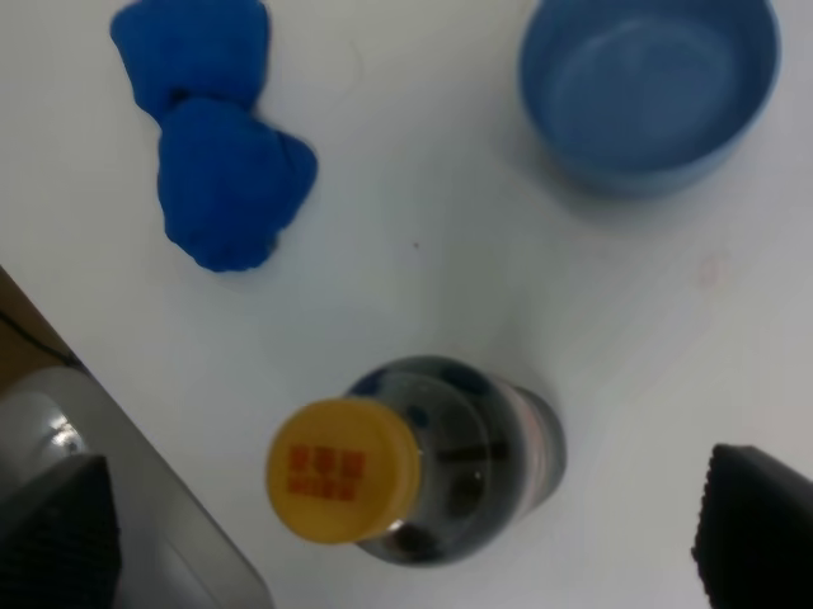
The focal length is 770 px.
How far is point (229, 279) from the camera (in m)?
0.447
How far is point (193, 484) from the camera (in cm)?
43.2
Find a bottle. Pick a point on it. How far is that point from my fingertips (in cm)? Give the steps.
Where the fingertips would meet: pixel (425, 497), depth: about 12.0 cm
Bottle: pixel (419, 476), depth: about 17.4 cm
Ahead = object depth - fingertip depth = 17.4 - 12.0 = 5.4 cm
Right of the fingertips: about 0.0 cm
Down from the fingertips: about 0.9 cm
Total distance = sqrt(ahead^2 + right^2 + down^2) = sqrt(5.4^2 + 0.0^2 + 0.9^2) = 5.5 cm
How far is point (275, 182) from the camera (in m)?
0.428
